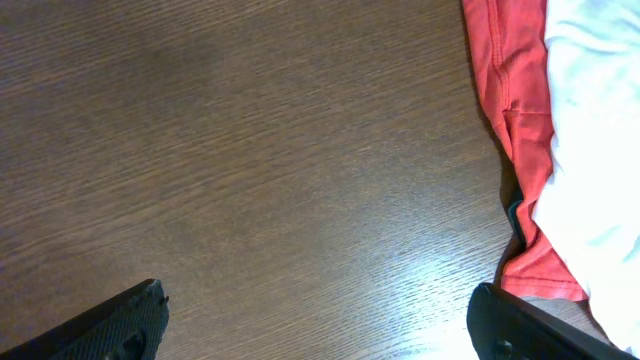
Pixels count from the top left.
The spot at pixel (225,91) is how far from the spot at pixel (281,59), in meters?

~0.042m.

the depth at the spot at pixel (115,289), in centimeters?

~21.5cm.

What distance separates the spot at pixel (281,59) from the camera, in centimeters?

~21.3cm.

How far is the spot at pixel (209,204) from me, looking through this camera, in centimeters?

~21.7cm.

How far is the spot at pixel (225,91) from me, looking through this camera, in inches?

~8.3in.

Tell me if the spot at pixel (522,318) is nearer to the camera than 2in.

No.

